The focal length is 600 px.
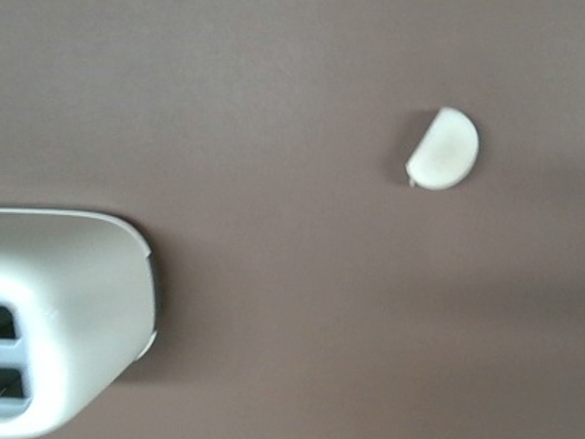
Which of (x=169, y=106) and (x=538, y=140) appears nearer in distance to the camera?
(x=538, y=140)

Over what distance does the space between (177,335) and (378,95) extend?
0.274m

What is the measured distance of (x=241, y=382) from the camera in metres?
0.544

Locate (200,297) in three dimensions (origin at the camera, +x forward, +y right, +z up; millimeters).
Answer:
(535, -81, -69)

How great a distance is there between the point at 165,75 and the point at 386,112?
0.180 meters

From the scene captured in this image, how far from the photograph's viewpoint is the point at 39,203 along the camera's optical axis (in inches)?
21.24

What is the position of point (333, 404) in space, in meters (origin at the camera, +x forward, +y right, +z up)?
(0.535, 0.038, -0.171)

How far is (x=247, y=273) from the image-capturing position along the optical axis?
0.525 m

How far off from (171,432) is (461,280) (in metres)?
0.307

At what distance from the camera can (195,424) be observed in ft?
1.828

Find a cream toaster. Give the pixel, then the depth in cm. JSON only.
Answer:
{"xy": [0, 316], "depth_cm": 40.8}

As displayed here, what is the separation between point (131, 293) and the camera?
47.9cm

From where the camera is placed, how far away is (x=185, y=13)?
0.496 m

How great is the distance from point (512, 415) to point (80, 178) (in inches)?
17.10

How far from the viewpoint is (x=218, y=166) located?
1.682 feet

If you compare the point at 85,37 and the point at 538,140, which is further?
the point at 85,37

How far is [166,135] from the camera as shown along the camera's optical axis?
1.689 ft

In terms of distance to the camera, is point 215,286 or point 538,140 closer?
point 538,140
